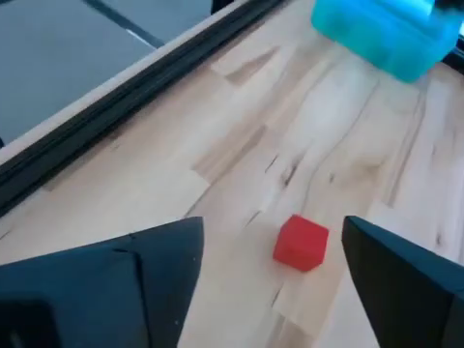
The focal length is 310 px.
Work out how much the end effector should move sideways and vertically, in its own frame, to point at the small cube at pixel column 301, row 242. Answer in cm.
Move 3.1 cm to the right and 7.0 cm down.
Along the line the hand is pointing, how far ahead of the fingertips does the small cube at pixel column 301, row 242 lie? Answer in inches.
Looks like 4.2 in.
